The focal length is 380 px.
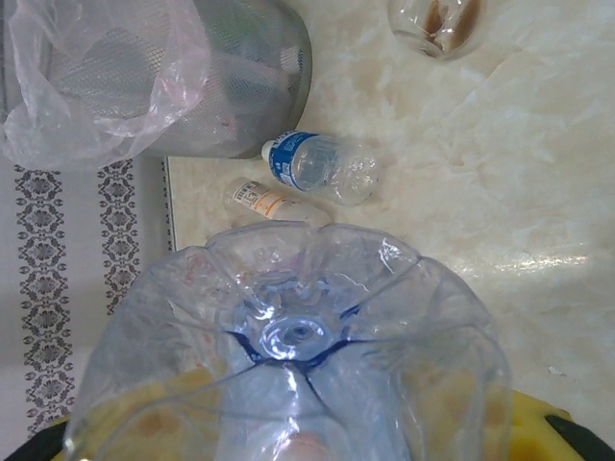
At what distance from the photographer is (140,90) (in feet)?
1.058

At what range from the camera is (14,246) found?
0.639m

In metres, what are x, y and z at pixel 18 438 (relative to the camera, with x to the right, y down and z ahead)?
(-0.469, 0.331, 0.608)

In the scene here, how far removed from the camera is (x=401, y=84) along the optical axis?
37.6cm

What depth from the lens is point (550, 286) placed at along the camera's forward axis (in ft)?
0.949

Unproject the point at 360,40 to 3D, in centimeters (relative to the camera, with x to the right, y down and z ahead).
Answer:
(5.8, -21.1, 40.9)

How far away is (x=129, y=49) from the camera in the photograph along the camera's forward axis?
29.7cm

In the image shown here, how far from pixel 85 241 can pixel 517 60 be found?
740 millimetres

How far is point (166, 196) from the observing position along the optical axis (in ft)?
2.760

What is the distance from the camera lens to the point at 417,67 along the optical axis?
363mm

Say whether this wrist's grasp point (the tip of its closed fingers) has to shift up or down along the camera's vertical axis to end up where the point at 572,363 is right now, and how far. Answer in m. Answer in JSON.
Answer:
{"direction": "down", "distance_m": 0.061}

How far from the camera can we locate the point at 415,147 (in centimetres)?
36.7

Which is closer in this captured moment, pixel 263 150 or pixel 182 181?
pixel 263 150

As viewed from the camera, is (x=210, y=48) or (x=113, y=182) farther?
(x=113, y=182)

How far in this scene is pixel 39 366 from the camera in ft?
2.098

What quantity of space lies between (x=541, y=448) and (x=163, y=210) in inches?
33.87

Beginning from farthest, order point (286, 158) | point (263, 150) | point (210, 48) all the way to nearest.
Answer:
point (263, 150) > point (286, 158) > point (210, 48)

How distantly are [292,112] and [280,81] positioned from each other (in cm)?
4.5

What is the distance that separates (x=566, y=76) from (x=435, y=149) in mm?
111

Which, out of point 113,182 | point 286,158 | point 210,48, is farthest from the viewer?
point 113,182

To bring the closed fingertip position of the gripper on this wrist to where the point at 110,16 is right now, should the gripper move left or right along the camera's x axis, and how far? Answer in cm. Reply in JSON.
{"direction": "left", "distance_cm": 14.4}

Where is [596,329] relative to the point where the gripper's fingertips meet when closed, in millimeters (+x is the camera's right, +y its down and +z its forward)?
(208, 34, 176)

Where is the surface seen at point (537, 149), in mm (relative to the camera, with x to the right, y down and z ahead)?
(180, -67, 293)

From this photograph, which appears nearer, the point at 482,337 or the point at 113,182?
the point at 482,337

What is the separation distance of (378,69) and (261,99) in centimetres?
13.1

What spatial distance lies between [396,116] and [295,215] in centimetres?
14.8

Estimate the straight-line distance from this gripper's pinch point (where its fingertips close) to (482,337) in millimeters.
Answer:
275
